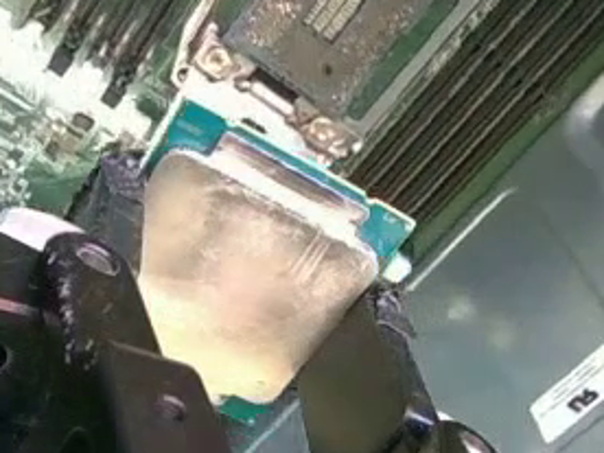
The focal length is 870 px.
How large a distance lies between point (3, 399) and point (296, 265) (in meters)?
0.059

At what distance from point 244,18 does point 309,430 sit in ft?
0.607

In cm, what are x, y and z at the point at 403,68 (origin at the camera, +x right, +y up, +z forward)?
(3.4, 5.4, 31.5)

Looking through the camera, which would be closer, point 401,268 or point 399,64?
point 399,64

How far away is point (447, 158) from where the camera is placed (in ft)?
1.089

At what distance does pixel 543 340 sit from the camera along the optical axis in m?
0.275

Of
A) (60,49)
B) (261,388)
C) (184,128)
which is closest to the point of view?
(184,128)

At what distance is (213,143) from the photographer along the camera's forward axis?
139 millimetres

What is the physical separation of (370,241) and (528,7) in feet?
0.613

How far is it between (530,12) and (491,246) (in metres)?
0.080

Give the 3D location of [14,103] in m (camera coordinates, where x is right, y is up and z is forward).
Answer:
(-0.103, 0.044, 0.307)

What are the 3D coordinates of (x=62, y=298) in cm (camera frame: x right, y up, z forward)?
(-2.8, -0.8, 9.8)

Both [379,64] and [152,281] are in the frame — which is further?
[379,64]

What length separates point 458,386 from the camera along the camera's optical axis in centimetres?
29.5

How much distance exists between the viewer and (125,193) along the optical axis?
13.2 centimetres

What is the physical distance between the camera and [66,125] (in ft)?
1.025

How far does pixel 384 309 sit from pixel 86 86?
19.2 centimetres

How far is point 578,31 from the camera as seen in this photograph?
0.315 metres

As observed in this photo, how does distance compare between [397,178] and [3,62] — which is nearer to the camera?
[3,62]

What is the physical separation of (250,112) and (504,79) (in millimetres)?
89

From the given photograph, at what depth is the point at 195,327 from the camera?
150 mm

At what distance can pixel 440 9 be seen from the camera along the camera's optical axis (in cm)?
30.6

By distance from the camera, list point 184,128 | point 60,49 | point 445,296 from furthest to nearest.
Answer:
point 445,296 > point 60,49 > point 184,128
